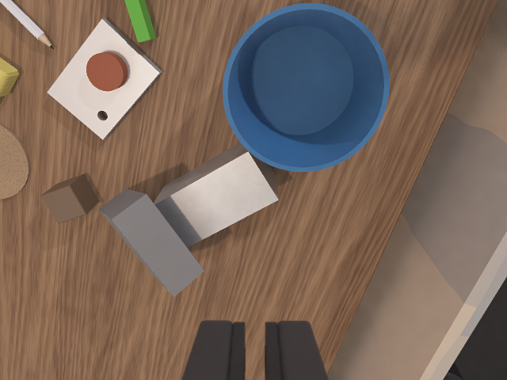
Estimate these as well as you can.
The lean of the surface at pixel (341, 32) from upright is 11°.
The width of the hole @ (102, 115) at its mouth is 0.010 meters.
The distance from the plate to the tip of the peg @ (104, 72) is 0.013 meters.
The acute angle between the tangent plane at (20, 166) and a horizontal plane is 0°.
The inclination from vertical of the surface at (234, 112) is 9°.
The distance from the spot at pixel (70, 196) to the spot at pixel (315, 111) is 0.257 meters.
